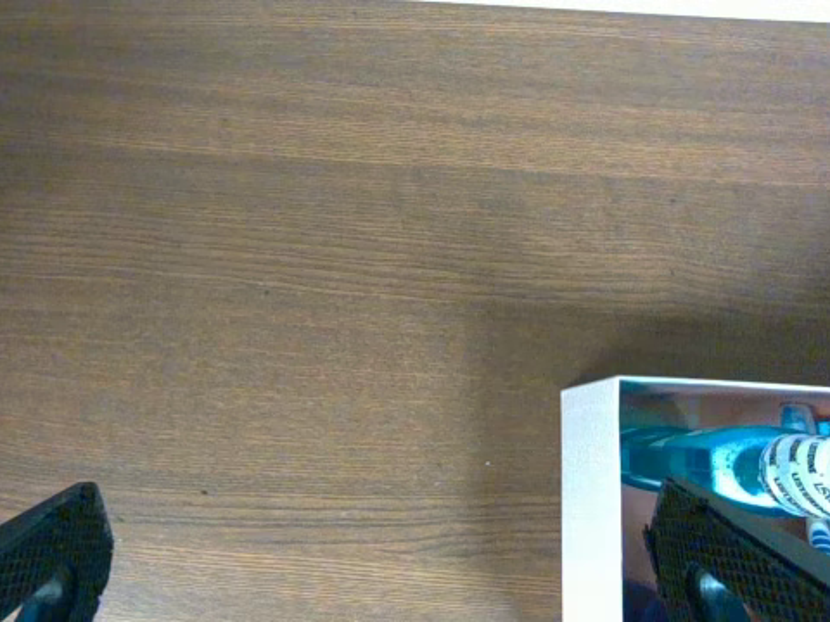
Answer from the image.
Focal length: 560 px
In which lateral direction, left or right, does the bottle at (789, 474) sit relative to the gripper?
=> Right for the bottle at (789, 474).
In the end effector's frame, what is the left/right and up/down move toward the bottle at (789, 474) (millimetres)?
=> It's 163 millimeters to the right and 85 millimeters down.
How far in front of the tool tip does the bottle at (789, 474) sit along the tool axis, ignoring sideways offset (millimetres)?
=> The bottle at (789, 474) is 102 millimeters ahead.
